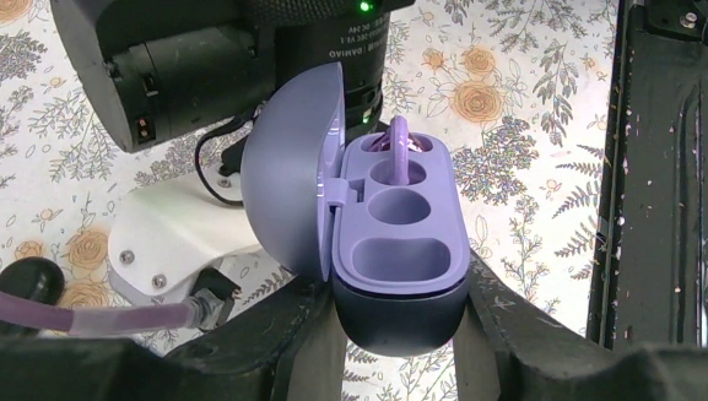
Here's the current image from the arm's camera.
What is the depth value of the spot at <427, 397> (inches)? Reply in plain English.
Looks like 13.2 inches.
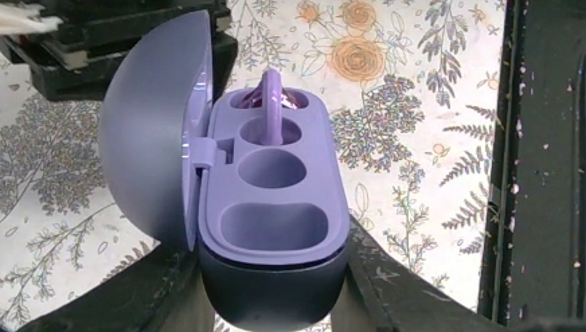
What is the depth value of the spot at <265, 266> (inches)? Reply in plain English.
Looks like 4.0 inches.
